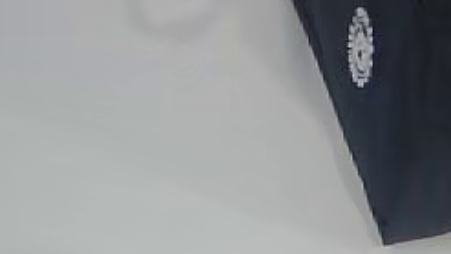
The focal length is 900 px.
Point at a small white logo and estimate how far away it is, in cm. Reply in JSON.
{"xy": [360, 48], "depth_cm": 41.2}
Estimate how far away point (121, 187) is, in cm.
48.5
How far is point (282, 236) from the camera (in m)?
0.45
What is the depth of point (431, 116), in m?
0.35
